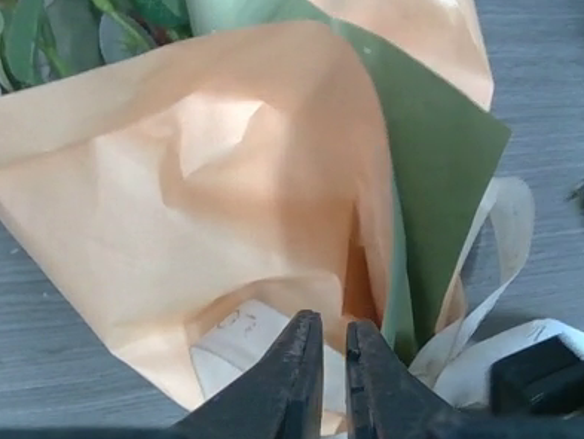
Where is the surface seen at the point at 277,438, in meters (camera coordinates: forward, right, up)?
(0.078, -0.002, -0.027)

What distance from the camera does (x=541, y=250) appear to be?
1.097 ft

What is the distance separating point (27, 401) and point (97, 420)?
3.0 cm

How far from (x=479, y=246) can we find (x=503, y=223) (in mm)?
18

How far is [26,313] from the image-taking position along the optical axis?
0.921 ft

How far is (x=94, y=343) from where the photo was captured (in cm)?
28.5

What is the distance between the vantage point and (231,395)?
0.10 m

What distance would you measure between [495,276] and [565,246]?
4.6 cm

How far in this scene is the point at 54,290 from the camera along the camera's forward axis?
284 mm

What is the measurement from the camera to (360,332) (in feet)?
0.42

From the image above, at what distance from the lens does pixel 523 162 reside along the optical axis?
336mm

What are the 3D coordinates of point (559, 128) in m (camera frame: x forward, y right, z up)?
(0.342, 0.146, 0.049)

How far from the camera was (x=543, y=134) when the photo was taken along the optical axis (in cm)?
33.9

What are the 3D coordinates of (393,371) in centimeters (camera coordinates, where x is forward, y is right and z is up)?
(10.4, 1.7, -2.5)

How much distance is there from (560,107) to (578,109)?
0.037ft

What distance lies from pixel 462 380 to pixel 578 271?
0.386 feet

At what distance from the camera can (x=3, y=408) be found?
276 mm
